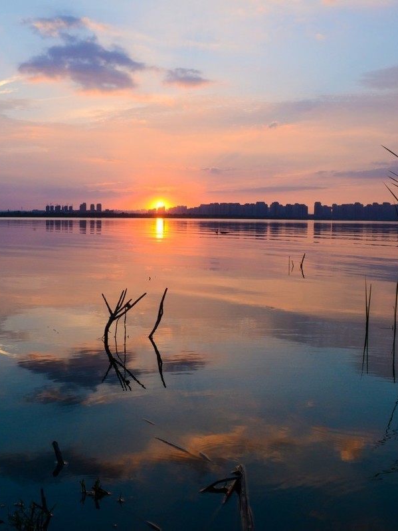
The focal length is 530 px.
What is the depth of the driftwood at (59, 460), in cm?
343.6
